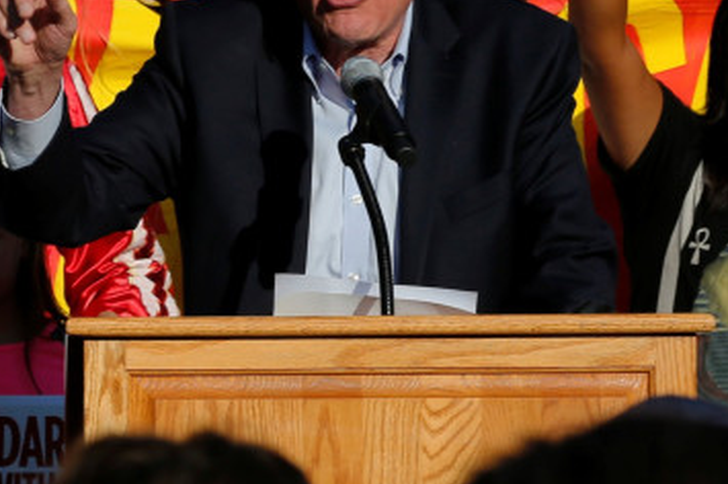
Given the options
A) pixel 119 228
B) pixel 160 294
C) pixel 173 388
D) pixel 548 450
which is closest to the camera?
pixel 548 450

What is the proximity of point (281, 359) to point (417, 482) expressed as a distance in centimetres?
27

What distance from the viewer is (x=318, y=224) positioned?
26.6ft

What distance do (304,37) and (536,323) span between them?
232 centimetres

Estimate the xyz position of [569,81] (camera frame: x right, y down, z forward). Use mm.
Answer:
(410, -322, 8615)

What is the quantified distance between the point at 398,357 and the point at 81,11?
7.08 metres

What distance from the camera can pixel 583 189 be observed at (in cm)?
832

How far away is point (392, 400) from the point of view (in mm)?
6321

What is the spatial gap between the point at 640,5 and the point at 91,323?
24.6 ft

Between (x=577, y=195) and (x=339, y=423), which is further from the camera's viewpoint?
(x=577, y=195)

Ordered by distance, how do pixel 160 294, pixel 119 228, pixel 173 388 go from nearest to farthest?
pixel 173 388
pixel 119 228
pixel 160 294

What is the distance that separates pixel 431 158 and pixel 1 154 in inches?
47.1

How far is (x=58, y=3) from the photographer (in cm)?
674

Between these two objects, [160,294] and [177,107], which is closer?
[177,107]

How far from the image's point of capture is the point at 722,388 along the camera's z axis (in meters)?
9.63

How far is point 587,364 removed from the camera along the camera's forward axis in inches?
250

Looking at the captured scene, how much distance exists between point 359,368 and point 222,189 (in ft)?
6.05

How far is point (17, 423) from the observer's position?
35.1 ft

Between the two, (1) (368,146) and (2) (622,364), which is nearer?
(2) (622,364)

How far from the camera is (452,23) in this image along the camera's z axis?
8.62 metres

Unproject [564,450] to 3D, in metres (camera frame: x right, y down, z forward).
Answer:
(0.14, 0.14, 3.00)

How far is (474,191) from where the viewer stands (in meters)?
8.16

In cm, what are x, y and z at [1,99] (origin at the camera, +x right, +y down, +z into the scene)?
(-60, -24, 719)
